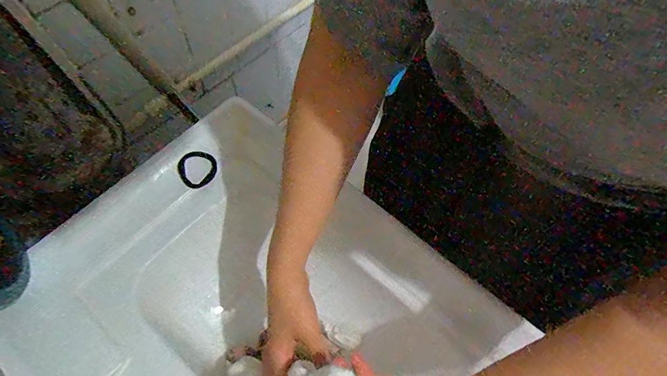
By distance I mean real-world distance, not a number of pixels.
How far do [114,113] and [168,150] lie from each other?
79 millimetres

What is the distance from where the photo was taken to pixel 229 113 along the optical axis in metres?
0.568

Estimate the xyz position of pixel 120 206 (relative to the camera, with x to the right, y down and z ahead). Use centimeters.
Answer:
(-26.7, 2.3, 49.5)

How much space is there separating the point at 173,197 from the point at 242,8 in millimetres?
565

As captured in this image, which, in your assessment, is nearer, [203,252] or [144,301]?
[144,301]

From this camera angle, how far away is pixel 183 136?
0.541 meters

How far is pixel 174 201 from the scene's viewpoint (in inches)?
20.39

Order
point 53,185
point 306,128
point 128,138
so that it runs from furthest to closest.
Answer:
point 128,138 > point 53,185 > point 306,128

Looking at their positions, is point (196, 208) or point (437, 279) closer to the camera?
point (437, 279)

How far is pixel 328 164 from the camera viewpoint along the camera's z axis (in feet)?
1.239

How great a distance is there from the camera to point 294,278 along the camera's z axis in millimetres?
398

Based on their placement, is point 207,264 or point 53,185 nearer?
point 53,185

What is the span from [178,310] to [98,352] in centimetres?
9.6

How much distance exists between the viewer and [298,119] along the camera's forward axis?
36.6 cm

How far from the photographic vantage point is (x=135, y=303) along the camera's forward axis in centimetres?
46.5

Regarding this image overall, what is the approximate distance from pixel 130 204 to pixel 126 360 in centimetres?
18.2

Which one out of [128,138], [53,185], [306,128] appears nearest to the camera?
[306,128]

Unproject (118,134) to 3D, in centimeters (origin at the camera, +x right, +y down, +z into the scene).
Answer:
(-26.9, -6.7, 49.5)

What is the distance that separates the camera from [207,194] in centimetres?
52.9

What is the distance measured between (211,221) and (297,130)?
0.231m

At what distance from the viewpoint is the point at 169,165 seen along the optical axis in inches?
20.67

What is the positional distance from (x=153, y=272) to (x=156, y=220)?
0.065m

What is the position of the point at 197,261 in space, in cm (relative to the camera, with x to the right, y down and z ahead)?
(-17.9, 9.7, 52.2)
